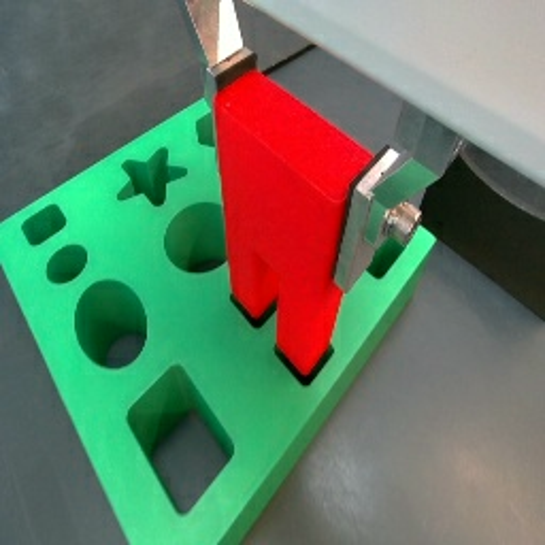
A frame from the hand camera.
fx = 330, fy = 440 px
<question>Let me know how far beyond the spot at pixel (348, 369) the spot at pixel (428, 275) sits along the viewing direction. [cm]</question>
<answer>8.7</answer>
<question>Let me know how far beyond the spot at pixel (369, 39) the spot at pixel (465, 492) sits along the viewing direction. [cm]</question>
<answer>13.2</answer>
<question>Let me know how far beyond the spot at pixel (103, 45) the spot at pixel (254, 22) sits along the viewing direction. [cm]</question>
<answer>7.7</answer>
<question>Measure the straight-line distance from the spot at pixel (465, 492) to the spot at pixel (382, 282). [cm]</question>
<answer>10.8</answer>
<question>Determine whether the spot at pixel (382, 282) is positioned at a distance of less than 33 centimetres from the camera. (yes/no)</question>
<answer>Yes.</answer>
<question>Can you measure the spot at pixel (369, 39) to the spot at pixel (103, 45)? [cm]</question>
<answer>35.3</answer>
<question>what's the real distance the spot at pixel (254, 22) to the spot at pixel (428, 275)
[cm]</question>
<answer>31.1</answer>
